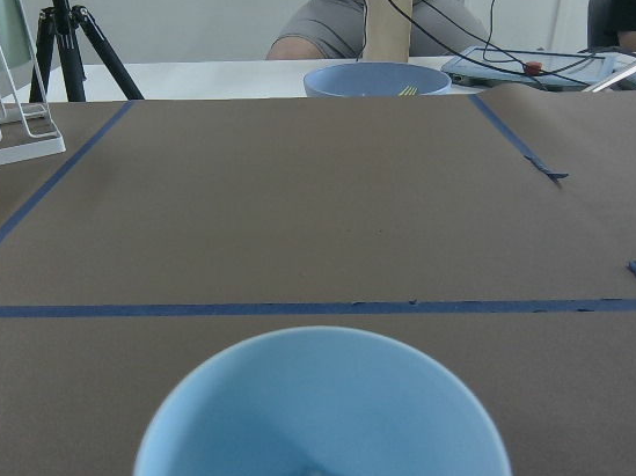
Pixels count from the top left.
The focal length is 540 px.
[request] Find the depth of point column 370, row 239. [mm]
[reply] approximately 356 mm
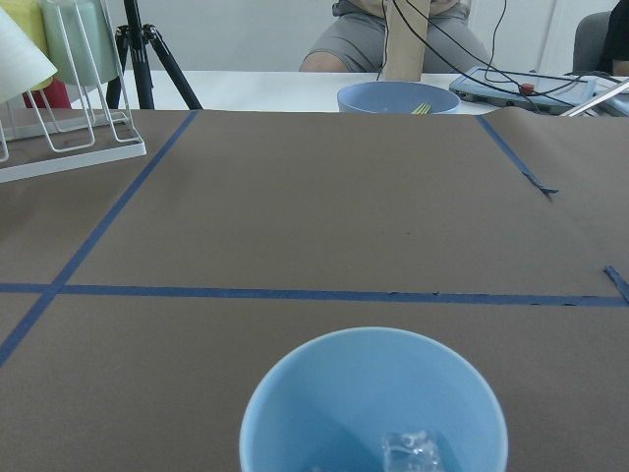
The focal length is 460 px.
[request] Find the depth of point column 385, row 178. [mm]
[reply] approximately 474 mm
